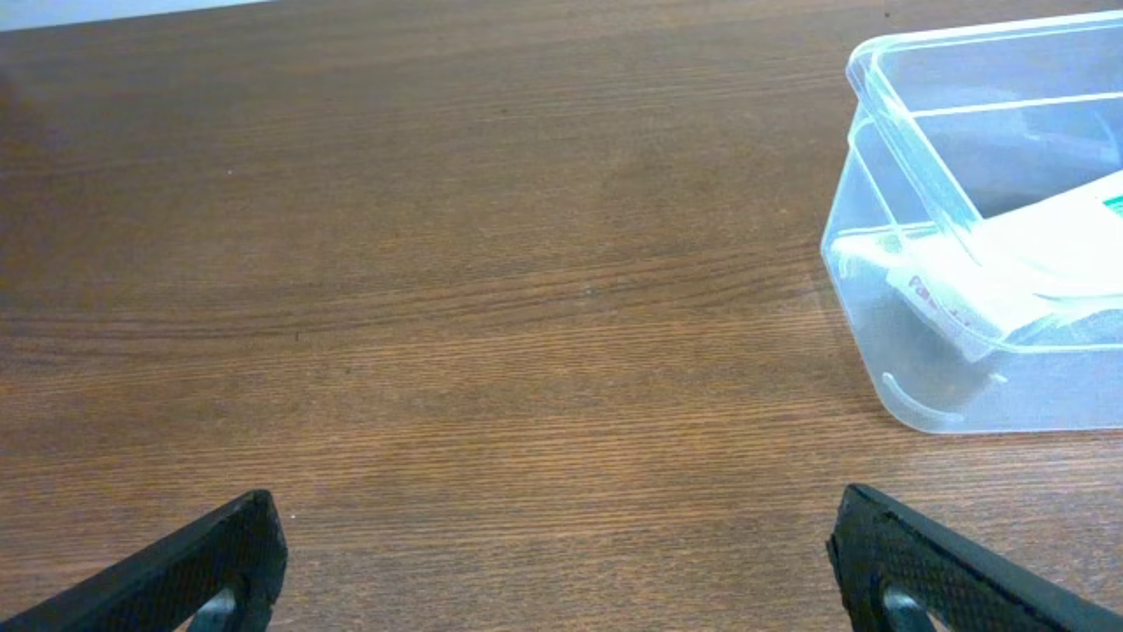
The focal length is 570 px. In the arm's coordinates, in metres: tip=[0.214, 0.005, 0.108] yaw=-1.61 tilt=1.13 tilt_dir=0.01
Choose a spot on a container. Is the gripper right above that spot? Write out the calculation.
Container: at (979, 281)
Going straight down, the gripper lands: below the image
Error right in the image: about 0.117 m
Error up in the image: about 0.078 m
Image right, in the arm's axes = (cos(yaw), sin(yaw)) = (cos(-1.61), sin(-1.61)) = (-0.039, -0.999)
Image up, in the arm's axes = (-sin(yaw), cos(yaw)) = (0.999, -0.039)
Move = error right * image right + error up * image up = 0.117 * (-0.039, -0.999) + 0.078 * (0.999, -0.039) = (0.073, -0.120) m
Goal = tip + move = (0.214, 0.005) + (0.073, -0.120) = (0.287, -0.115) m
Length of the move = sqrt(0.073^2 + (-0.120)^2) = 0.140 m
Lined up (within 0.02 m)? 0.140 >= 0.02, so no
